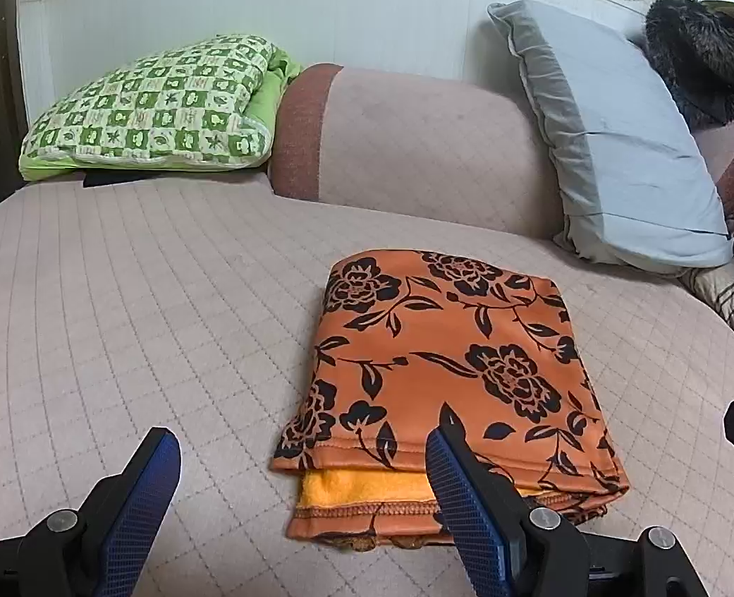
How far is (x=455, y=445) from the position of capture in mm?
102

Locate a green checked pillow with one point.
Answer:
(156,112)

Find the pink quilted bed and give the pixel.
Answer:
(85,331)

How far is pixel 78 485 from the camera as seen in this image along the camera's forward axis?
226 millimetres

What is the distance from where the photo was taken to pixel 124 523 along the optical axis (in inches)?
2.68

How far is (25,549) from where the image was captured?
52 millimetres

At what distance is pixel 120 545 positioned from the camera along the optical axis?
0.211ft

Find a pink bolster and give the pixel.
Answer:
[424, 147]

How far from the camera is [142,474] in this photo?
0.081 m

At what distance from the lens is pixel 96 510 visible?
6.8cm

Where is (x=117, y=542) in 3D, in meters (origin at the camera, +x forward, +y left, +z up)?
(0.064, 0.046, -0.047)

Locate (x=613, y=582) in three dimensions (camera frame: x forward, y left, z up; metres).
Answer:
(0.064, -0.053, -0.056)

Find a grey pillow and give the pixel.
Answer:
[621, 147]

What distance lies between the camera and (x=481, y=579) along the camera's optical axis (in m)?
0.075
